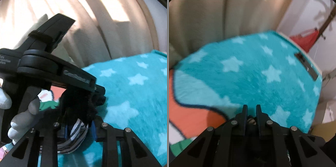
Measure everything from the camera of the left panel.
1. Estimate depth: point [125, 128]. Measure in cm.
Depth: 6.8 cm.
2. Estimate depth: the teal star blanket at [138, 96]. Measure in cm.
Depth: 13.2 cm.
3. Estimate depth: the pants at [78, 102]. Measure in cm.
Depth: 10.2 cm.
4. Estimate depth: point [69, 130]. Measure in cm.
Depth: 8.0 cm.
